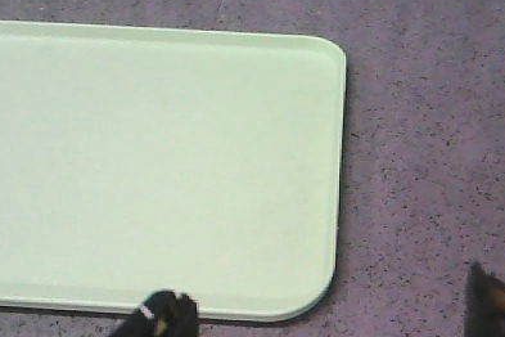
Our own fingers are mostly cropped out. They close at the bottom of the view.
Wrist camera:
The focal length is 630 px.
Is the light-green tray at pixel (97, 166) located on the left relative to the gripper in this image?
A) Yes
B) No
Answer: A)
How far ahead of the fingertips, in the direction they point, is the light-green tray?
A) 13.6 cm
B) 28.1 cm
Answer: B)
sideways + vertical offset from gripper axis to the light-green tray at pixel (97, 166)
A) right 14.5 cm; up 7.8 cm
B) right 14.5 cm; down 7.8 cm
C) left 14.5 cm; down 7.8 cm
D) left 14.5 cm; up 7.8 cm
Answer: C)
